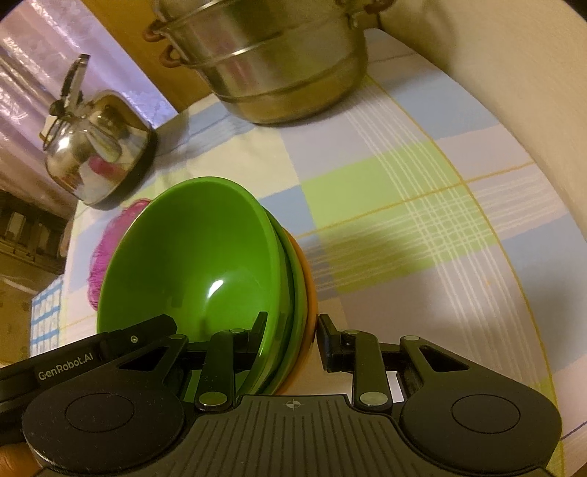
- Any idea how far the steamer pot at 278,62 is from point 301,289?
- 28.3cm.
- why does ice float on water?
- Ice floats because it's less dense than liquid water.
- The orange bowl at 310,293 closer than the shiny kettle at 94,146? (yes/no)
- Yes.
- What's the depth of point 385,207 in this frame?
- 27.4cm.
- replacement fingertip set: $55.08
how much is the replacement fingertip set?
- The replacement fingertip set costs $55.08.
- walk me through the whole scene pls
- A black gripper is holding a stack of bowls, with a green one on the inside, above a pastel plaid tablecloth. Behind it are a shiny kettle, something pink and round, and a large metal pot. A glossy patterned fabric shows in the top left corner.
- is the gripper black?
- Yes, it's black.
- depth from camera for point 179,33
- 23.6cm.
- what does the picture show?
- A wrist or handheld camera view of a gripper at a table with nested bowls and metal cookware.
